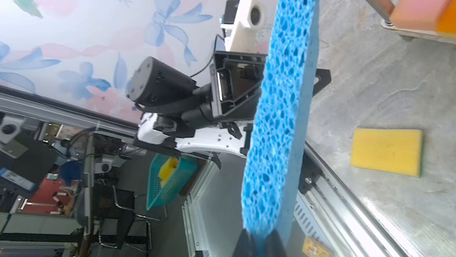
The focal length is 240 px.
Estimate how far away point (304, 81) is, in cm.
9.8
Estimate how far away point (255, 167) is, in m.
0.097
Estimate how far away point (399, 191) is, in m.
0.394
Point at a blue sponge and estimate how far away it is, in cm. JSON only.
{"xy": [282, 111], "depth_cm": 9.8}
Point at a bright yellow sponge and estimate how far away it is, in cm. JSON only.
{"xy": [387, 151], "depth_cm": 41.5}
